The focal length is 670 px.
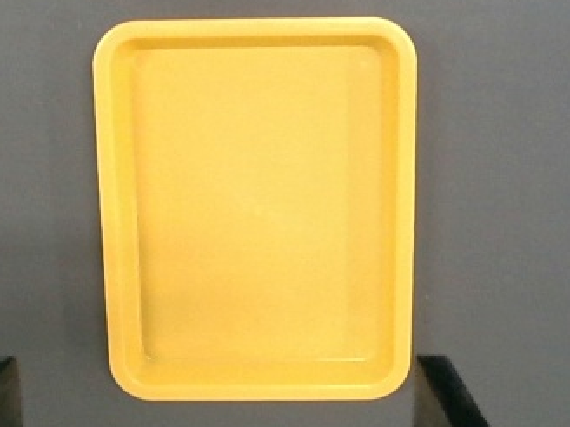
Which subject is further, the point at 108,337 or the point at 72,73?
the point at 108,337

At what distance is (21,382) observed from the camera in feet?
2.108

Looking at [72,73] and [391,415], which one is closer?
[72,73]

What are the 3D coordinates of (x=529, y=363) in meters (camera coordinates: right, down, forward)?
(0.223, 0.136, 0.645)

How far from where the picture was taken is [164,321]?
62.5 centimetres

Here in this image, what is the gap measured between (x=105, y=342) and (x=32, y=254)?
0.107m

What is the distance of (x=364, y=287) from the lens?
2.034 feet

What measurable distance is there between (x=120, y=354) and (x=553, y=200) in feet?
1.337

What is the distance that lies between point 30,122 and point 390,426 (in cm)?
43.4

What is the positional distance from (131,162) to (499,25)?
338 mm

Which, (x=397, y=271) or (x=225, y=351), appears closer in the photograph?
(x=397, y=271)

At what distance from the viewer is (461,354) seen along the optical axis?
2.105 feet

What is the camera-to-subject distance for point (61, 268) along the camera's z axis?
614 mm

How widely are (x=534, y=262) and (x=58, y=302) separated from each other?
434mm

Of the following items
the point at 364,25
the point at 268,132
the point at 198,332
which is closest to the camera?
the point at 364,25

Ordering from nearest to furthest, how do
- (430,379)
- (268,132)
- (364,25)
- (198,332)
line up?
(430,379)
(364,25)
(268,132)
(198,332)

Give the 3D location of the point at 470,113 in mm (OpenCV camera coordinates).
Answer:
(159, -87, 585)

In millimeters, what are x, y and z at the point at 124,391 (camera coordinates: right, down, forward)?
(-152, 167, 646)

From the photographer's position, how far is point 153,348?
0.631m

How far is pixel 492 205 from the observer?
60.6 cm

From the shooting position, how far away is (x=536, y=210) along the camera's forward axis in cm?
60.8

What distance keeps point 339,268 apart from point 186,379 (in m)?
0.172

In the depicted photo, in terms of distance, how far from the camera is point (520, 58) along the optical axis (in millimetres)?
574
